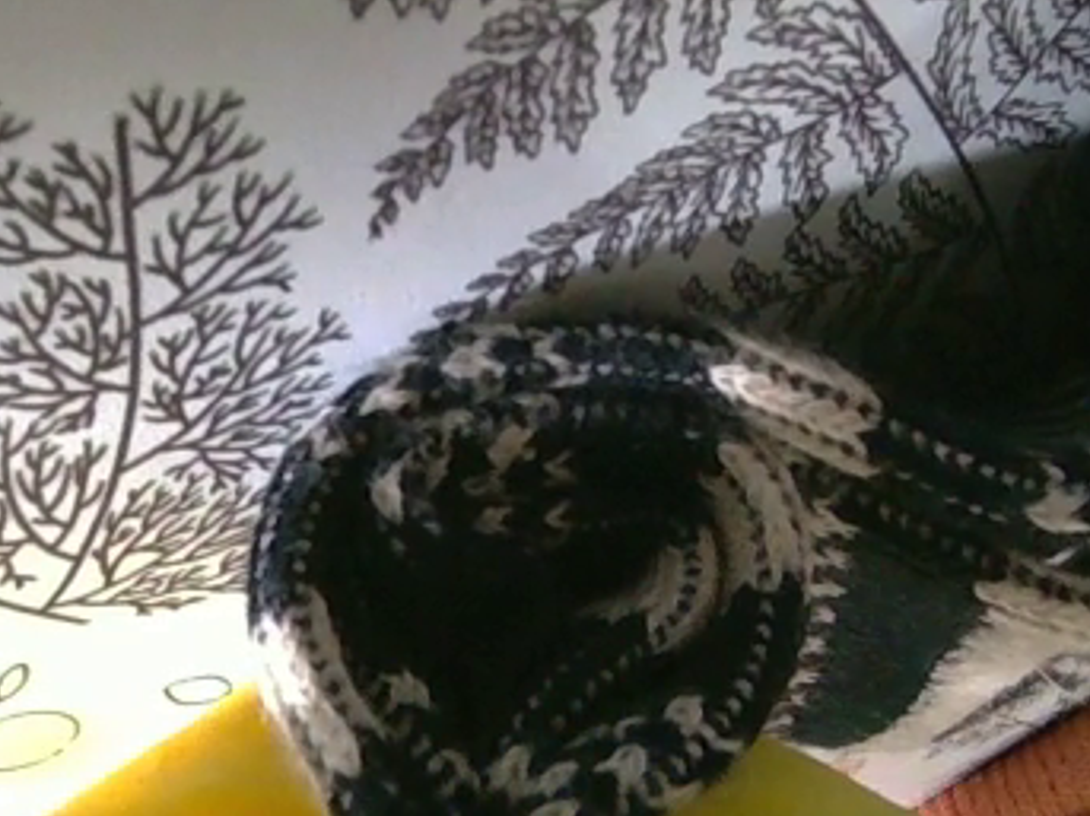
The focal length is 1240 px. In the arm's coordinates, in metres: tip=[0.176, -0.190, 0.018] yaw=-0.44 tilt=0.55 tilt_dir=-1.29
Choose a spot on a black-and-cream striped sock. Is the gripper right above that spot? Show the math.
Black-and-cream striped sock: at (545, 566)
Where the gripper would land: (423, 591)
Gap right in the picture ≈ 0.006 m
Gap up in the picture ≈ 0.015 m
Picture right, in the arm's axes = (cos(yaw), sin(yaw)) = (cos(-0.44), sin(-0.44)) = (0.905, -0.426)
Picture up, in the arm's axes = (-sin(yaw), cos(yaw)) = (0.426, 0.905)
Move = gap right × picture right + gap up × picture up = 0.006 × (0.905, -0.426) + 0.015 × (0.426, 0.905) = (0.012, 0.011) m
Goal = tip + move = (0.176, -0.190) + (0.012, 0.011) = (0.188, -0.179) m
Distance to move = √(0.012² + 0.011²) = 0.016 m
Lined up (within 0.02 m)? 0.016 < 0.02, so yes
